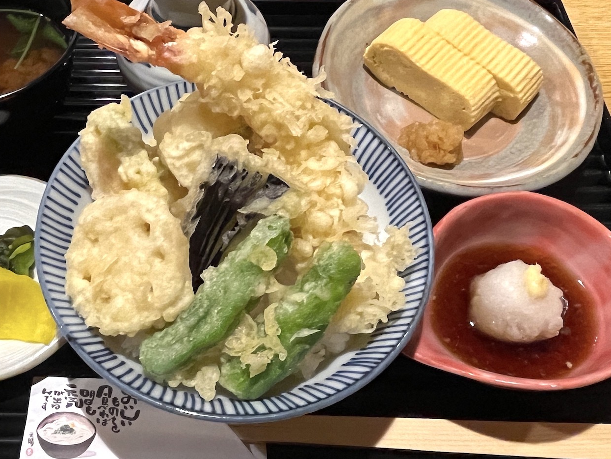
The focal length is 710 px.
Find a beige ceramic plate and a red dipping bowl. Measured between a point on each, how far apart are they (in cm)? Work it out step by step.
Beige ceramic plate: at (493, 136), depth ≈ 35.9 cm
Red dipping bowl: at (575, 255), depth ≈ 29.2 cm
Offset across the image ≈ 5.2 cm
Depth offset = 35.9 − 29.2 = 6.7 cm
Total distance = √(offset across the image² + depth offset²) = √(5.2² + 6.7²) = 8.5 cm
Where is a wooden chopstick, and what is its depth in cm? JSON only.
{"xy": [461, 436], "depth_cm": 25.9}
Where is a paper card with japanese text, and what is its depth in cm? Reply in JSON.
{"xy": [120, 430], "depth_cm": 25.6}
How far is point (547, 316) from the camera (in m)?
0.27
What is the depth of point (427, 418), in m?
0.26
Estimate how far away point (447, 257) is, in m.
0.29
